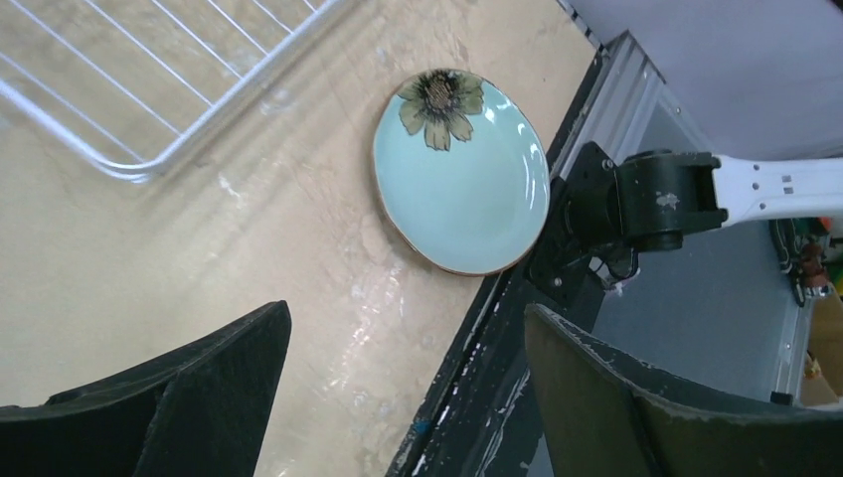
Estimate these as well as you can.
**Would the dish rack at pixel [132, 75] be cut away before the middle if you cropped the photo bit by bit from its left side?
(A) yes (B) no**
(A)

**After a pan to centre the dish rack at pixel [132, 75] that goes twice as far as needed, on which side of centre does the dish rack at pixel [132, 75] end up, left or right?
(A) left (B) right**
(B)

